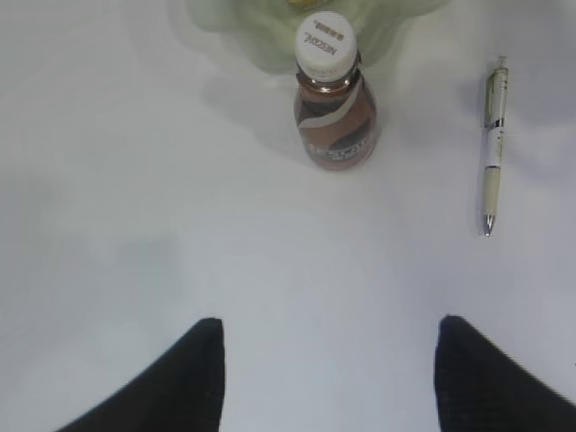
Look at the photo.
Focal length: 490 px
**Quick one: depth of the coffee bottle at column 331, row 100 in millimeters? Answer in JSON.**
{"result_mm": 283}

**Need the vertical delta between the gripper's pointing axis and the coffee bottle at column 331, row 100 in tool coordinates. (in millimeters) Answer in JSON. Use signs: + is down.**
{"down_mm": -38}

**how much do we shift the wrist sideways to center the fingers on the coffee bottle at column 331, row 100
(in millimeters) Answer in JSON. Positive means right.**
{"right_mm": 3}

